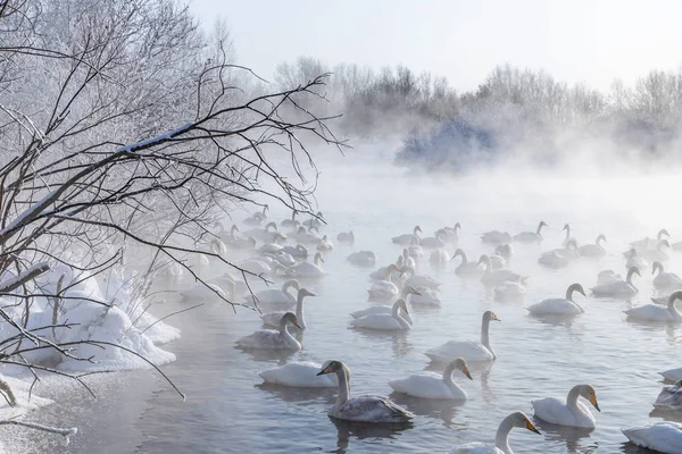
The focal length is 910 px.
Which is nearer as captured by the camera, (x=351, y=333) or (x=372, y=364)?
(x=372, y=364)

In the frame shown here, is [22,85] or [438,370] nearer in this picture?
[438,370]

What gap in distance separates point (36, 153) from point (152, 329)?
10493 millimetres

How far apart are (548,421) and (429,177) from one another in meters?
52.2

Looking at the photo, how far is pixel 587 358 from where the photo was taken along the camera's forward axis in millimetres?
14016

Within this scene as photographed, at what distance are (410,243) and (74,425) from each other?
21608 millimetres

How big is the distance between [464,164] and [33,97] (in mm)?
45245

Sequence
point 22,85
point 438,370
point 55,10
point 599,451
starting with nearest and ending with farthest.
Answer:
1. point 599,451
2. point 438,370
3. point 22,85
4. point 55,10

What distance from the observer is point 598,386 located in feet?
40.2

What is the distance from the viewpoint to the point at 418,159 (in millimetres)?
64750

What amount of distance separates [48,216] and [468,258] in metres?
25.2

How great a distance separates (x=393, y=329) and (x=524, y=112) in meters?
54.3

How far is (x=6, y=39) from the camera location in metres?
18.8

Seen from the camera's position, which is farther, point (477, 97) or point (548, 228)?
point (477, 97)

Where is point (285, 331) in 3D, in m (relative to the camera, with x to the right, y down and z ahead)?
(-0.86, 1.64, 14.26)

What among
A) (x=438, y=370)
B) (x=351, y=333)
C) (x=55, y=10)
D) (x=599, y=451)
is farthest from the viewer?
(x=55, y=10)

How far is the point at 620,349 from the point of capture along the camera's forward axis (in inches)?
579

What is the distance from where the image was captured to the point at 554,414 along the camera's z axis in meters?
10.4

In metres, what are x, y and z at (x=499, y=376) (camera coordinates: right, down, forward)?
(2.21, 2.08, 12.72)

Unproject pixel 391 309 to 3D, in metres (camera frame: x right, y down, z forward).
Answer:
(0.91, 1.48, 16.42)

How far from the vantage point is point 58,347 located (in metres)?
3.80

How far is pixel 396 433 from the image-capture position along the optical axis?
32.5 feet

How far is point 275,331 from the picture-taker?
1420cm
